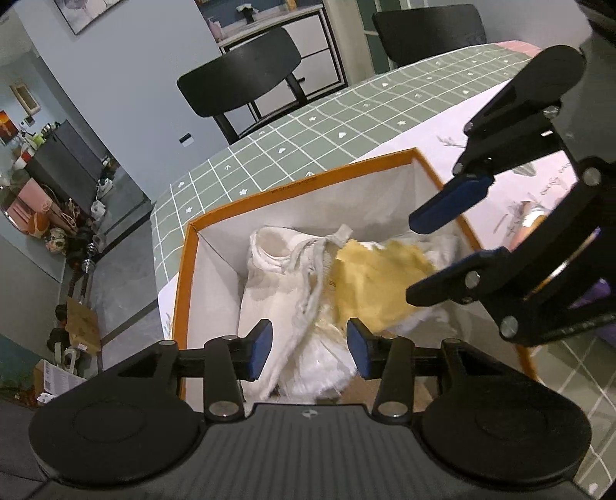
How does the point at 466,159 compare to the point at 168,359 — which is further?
the point at 466,159

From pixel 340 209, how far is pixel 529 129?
19.2cm

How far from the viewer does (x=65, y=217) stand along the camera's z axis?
179.5cm

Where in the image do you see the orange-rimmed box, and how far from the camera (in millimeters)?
(303, 185), 243 millimeters

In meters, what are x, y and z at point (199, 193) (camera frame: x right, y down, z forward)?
(-0.200, -0.113, 0.487)

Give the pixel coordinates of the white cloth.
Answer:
[277,292]

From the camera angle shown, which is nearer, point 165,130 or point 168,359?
point 168,359

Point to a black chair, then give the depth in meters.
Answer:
(246, 80), 0.752 meters

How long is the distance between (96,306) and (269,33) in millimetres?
1882

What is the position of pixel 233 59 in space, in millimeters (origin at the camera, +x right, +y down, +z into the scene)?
(-228, -585, 692)

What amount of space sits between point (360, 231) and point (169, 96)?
1.70m

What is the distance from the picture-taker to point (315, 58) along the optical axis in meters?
1.69

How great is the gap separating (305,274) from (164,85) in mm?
1732

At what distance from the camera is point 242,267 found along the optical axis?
0.31m

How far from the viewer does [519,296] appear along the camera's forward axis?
77 mm

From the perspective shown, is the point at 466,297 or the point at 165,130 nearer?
the point at 466,297

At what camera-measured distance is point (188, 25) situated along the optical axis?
1.13 meters

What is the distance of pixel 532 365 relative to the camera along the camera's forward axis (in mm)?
109

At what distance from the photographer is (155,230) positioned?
474 mm

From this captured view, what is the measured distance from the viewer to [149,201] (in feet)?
6.53
